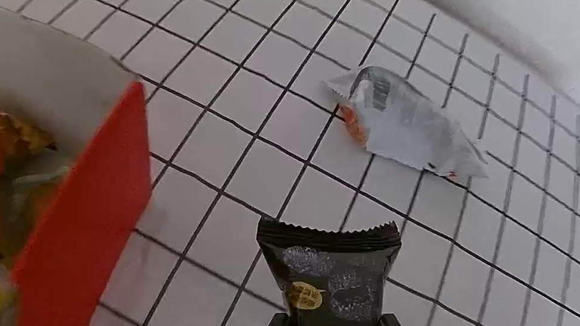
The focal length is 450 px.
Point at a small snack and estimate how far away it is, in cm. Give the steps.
Position in the image: (390, 118)
Opposite edges: (336, 78), (468, 176)
Size in pixels = sqrt((468 - 336)**2 + (176 - 78)**2) = 164 px
True size ~ 12.0 cm
Distance from the camera = focal length * true size / size in pixels = 450 * 12.0 / 164 = 32.9 cm
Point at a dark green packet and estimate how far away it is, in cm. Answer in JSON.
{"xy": [343, 309], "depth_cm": 13.5}
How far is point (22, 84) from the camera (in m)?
0.185
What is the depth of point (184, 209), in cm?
25.7
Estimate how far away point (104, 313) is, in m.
0.219
